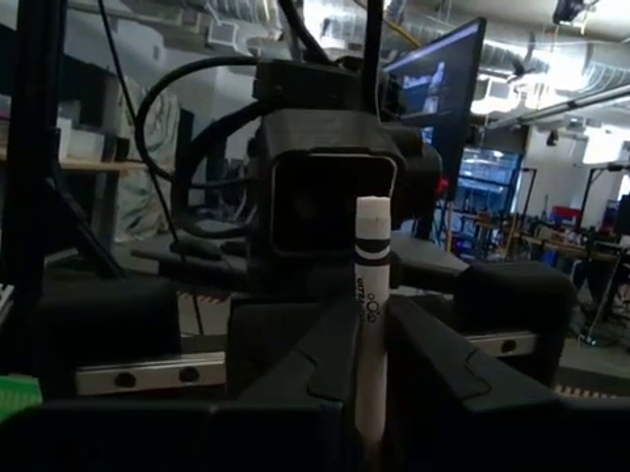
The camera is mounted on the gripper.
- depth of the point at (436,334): 0.080 metres.
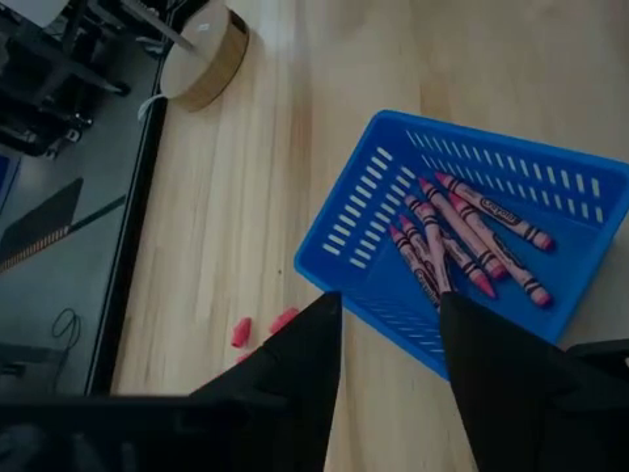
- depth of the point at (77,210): 3.285 metres.
